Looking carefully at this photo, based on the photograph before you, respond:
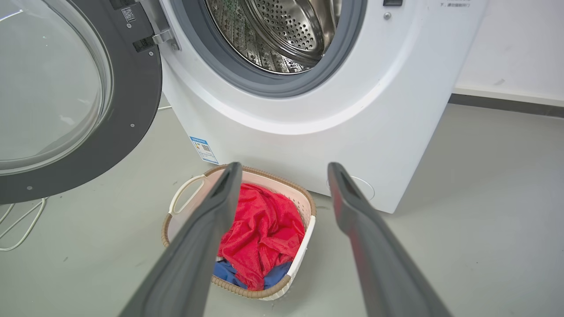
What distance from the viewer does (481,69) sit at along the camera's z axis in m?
0.72

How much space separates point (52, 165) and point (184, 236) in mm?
494

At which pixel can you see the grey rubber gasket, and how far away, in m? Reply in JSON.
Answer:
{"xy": [264, 83], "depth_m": 0.440}

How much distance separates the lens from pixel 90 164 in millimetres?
426

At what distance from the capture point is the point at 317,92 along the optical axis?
0.40 metres

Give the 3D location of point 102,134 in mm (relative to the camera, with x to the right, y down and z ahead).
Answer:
(-347, -41, 415)

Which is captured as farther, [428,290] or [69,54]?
[69,54]

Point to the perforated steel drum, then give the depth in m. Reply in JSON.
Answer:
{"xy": [282, 30], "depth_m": 0.706}

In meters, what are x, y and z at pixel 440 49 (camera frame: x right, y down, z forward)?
(0.195, -0.130, 0.258)

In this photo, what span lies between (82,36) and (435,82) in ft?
1.75

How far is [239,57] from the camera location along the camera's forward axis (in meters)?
0.49

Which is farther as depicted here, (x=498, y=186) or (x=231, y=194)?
(x=498, y=186)

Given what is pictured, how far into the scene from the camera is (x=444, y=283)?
0.44 m

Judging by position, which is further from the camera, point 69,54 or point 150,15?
point 150,15

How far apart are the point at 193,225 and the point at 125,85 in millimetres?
451

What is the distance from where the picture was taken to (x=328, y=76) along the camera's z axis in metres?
0.37

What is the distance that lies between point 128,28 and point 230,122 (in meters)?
0.26

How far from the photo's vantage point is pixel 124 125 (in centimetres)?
43.5

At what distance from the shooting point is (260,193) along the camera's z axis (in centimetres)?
53.6

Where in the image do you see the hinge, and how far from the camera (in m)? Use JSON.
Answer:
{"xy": [163, 35], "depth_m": 0.425}
